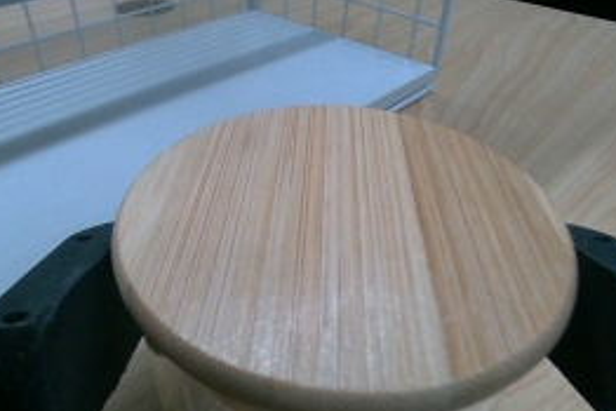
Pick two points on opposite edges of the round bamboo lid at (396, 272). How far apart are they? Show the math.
True size ~ 5.2 cm
Endpoints: (116, 272), (574, 272)
Apparent size = 574 - 116 = 458 px
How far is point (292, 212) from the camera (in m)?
0.066
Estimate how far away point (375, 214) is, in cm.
6.7
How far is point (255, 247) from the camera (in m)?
0.061
